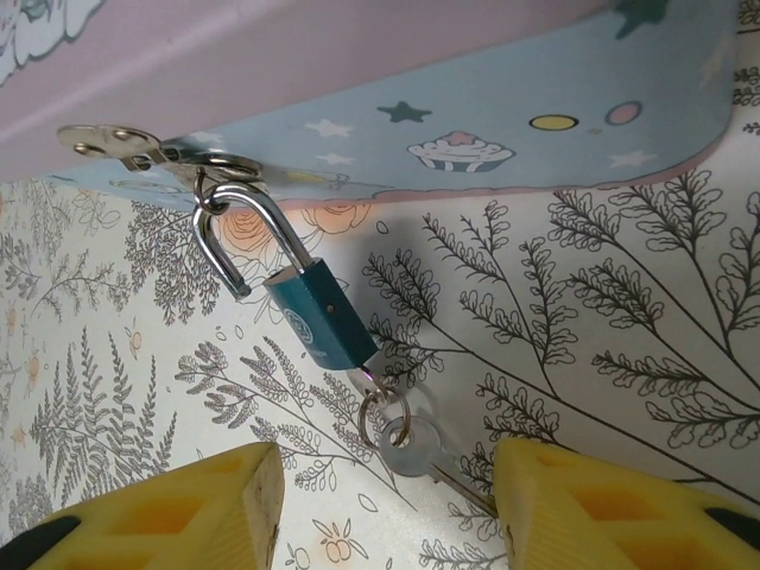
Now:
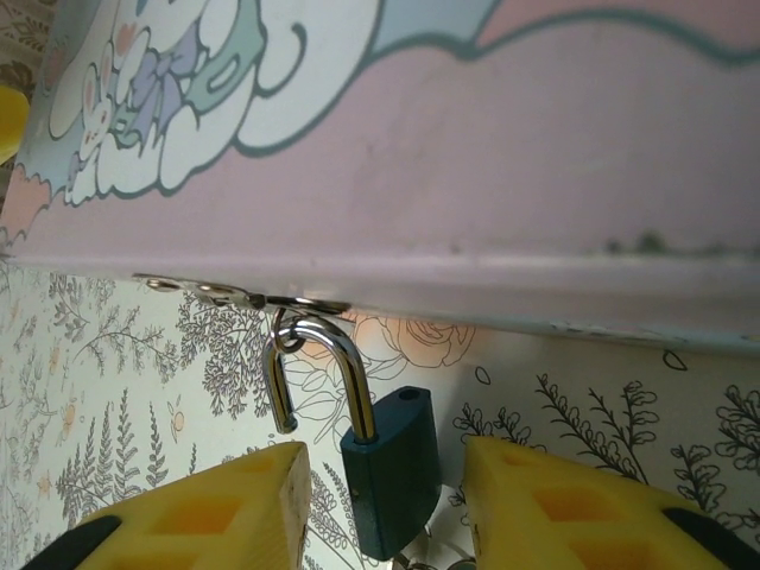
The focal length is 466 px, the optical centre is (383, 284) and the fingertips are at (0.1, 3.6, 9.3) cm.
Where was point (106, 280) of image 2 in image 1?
[53, 230]
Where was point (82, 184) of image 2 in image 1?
[4, 65]
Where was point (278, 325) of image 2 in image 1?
[200, 195]
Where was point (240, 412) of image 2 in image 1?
[189, 316]
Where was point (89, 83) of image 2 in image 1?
out of view
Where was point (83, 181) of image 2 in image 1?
[5, 62]
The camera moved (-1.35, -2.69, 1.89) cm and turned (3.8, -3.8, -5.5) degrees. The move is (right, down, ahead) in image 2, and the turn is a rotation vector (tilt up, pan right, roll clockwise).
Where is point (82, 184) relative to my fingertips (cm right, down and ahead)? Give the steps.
Same point in image 1: (4, 65)
Lens distortion: small
Without the rotation = (4, 65) rotated by (-3.8, 3.8, 5.5) degrees = (82, 80)
Parallax in y = 80 - 184 = -104 px
Pixels from centre = 80 - 284 = -204 px
Depth = (focal length * move down - pixels from centre * move ahead) / parallax = (466 * (-2.69) - (-204) * 1.89) / (-104) = (-1253.54 - (-385.56)) / (-104) = -867.98 / (-104) = 8.3 cm
Right of the camera = (x - centre x) * depth / focal length = (82 - 383) * 8.3 / 466 = -5.4 cm
Down from the camera = (y - centre y) * depth / focal length = (184 - 284) * 8.3 / 466 = -1.8 cm
Offset = (right, down, depth) - fingertips = (-5.4, -1.8, 8.3) - (0.1, 3.6, 9.3) = (-5.5, -5.4, -1.0) cm
Between the fingers? no
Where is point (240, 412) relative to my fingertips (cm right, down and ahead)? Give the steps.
Same point in image 1: (189, 316)
Lens distortion: small
Without the rotation = (189, 316) rotated by (-3.8, 3.8, 5.5) degrees = (220, 329)
Parallax in y = 329 - 412 = -83 px
Pixels from centre = 329 - 284 = 45 px
Depth = (focal length * move down - pixels from centre * move ahead) / parallax = (466 * (-2.69) - 45 * 1.89) / (-83) = (-1253.54 - 85.05) / (-83) = -1338.59 / (-83) = 16.1 cm
Right of the camera = (x - centre x) * depth / focal length = (240 - 383) * 16.1 / 466 = -4.9 cm
Down from the camera = (y - centre y) * depth / focal length = (412 - 284) * 16.1 / 466 = 4.4 cm
Offset = (right, down, depth) - fingertips = (-4.9, 4.4, 16.1) - (0.1, 3.6, 9.3) = (-5.0, 0.8, 6.8) cm
Between the fingers? no
